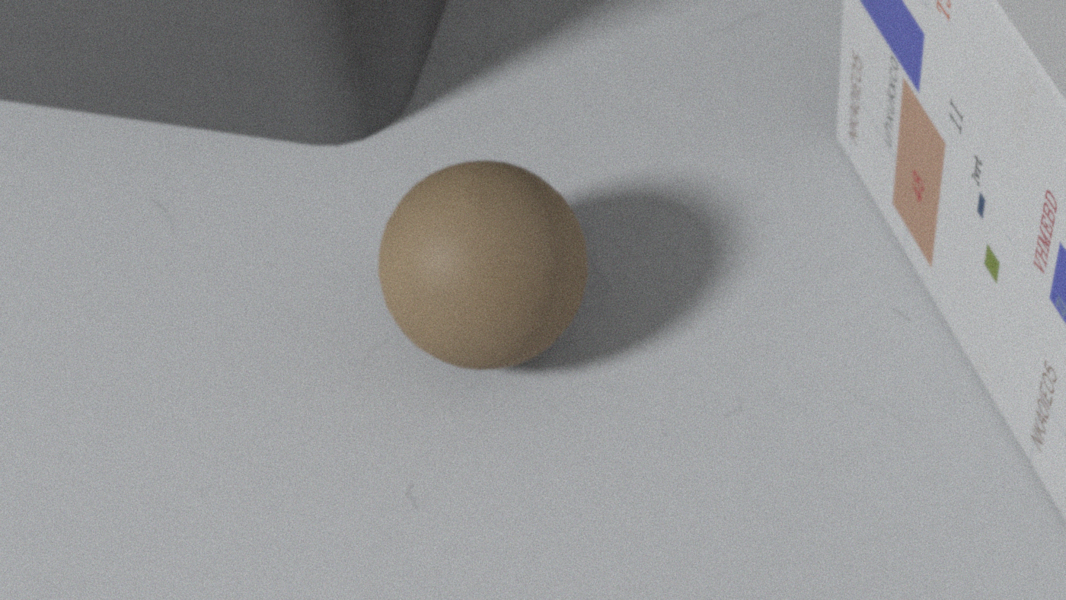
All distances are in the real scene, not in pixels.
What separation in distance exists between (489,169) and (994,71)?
4.14 inches

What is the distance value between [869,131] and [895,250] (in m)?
0.026

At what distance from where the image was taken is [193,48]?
0.486 m

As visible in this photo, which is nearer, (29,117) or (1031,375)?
(1031,375)

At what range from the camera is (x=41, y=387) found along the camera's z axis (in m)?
0.470

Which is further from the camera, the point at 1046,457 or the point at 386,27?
the point at 386,27

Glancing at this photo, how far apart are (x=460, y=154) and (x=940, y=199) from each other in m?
0.114

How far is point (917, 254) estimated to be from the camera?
0.465 m

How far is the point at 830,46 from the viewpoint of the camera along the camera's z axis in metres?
0.509

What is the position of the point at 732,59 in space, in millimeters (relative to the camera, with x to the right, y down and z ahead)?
(46, -55, 509)

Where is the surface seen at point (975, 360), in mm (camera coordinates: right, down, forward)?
(90, 12, 452)

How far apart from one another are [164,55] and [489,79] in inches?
2.94

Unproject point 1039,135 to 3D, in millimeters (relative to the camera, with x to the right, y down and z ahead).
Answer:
(87, -28, 381)

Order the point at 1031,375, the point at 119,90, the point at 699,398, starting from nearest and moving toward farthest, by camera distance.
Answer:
1. the point at 1031,375
2. the point at 699,398
3. the point at 119,90

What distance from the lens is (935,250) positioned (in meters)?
0.454

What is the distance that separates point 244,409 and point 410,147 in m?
0.076

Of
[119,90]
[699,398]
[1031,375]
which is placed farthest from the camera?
[119,90]

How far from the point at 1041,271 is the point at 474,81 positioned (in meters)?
0.159

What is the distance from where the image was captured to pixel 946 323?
0.462 metres

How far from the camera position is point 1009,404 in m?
0.441

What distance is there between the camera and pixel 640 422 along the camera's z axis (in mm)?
454

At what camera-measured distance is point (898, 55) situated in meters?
0.437
